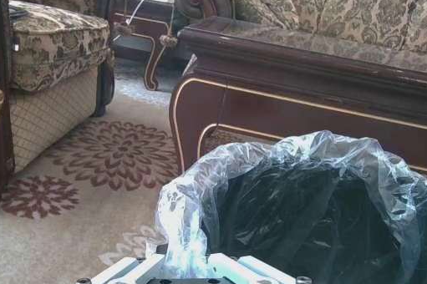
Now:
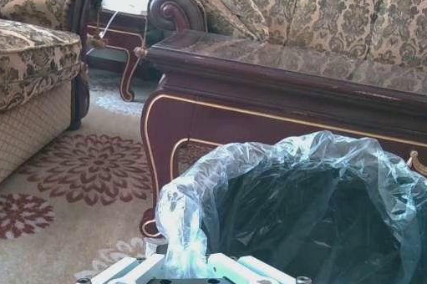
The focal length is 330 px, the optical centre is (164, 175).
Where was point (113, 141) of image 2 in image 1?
[137, 129]
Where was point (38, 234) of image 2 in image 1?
[64, 215]
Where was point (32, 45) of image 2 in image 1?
[62, 27]
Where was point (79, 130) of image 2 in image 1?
[104, 117]
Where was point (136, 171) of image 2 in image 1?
[160, 158]
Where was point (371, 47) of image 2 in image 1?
[407, 38]
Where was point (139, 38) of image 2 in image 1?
[166, 26]
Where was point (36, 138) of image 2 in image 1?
[62, 122]
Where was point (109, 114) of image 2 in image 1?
[133, 102]
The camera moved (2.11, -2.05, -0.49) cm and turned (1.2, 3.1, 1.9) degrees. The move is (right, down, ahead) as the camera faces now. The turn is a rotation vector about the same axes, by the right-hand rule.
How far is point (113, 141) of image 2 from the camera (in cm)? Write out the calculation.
Match in image 1: (137, 129)
Lens distortion: small
Without the rotation = (137, 129) rotated by (-1.2, -3.1, -1.9) degrees = (118, 137)
Parallax in x = 118 - 113 = 5 px, too small to triangulate
Estimated depth ≈ 144.7 cm
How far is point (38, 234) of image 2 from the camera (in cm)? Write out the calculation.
Match in image 1: (64, 215)
Lens distortion: small
Without the rotation = (64, 215) rotated by (-1.2, -3.1, -1.9) degrees = (45, 226)
Parallax in y = 226 - 234 = -8 px, too small to triangulate
Estimated depth ≈ 85.6 cm
